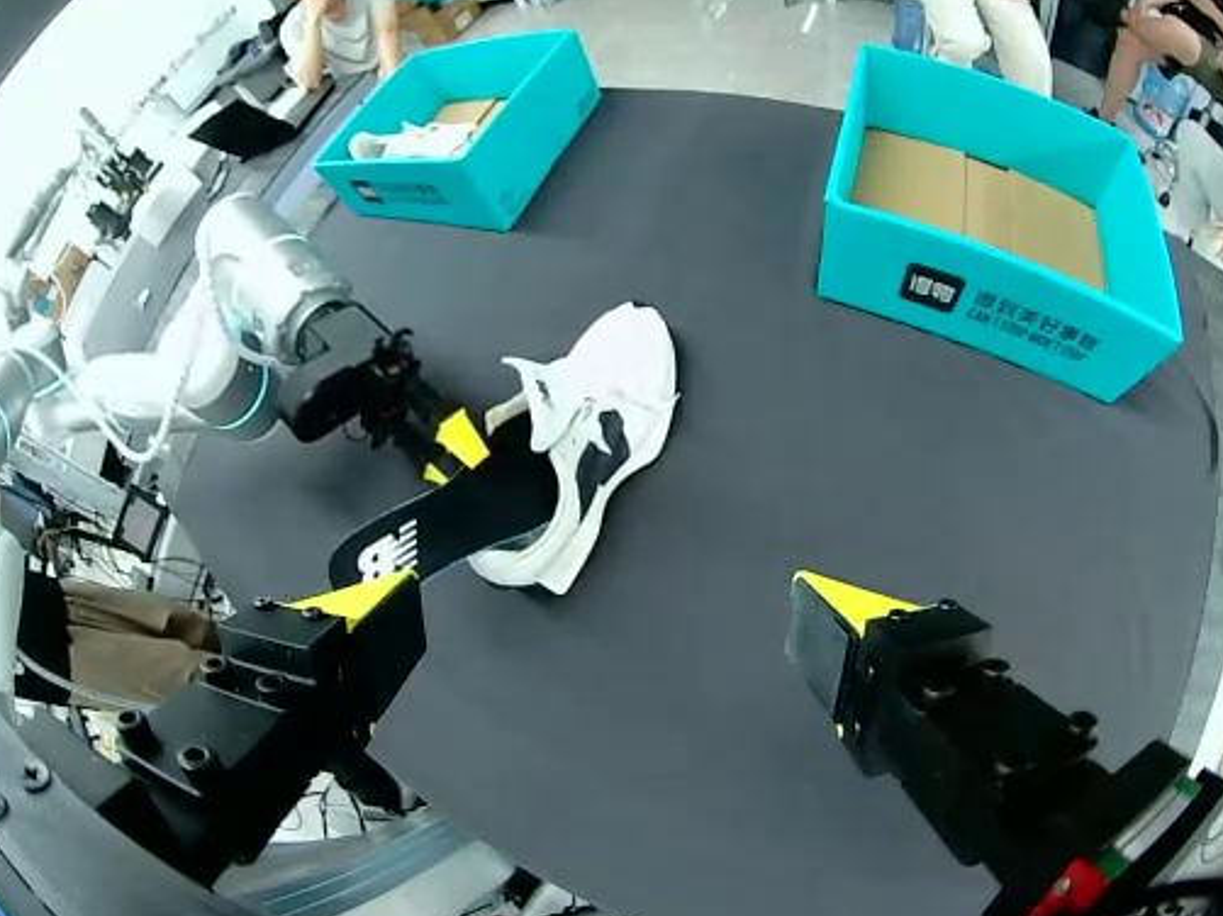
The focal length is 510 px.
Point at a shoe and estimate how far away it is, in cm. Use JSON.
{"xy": [600, 405], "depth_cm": 42.9}
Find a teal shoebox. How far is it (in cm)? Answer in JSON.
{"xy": [539, 76], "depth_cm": 58.3}
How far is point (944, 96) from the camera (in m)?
0.441
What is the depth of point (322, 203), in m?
0.868
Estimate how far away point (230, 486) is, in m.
0.647
